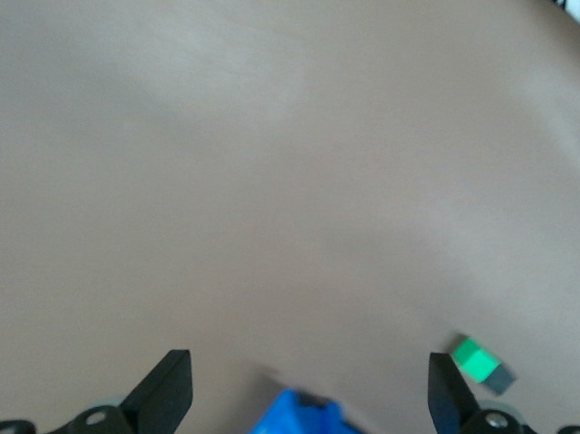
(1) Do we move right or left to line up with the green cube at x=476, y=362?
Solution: right
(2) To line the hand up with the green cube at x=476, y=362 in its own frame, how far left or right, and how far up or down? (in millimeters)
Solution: right 191 and down 146
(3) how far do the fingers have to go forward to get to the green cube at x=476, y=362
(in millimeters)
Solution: 342
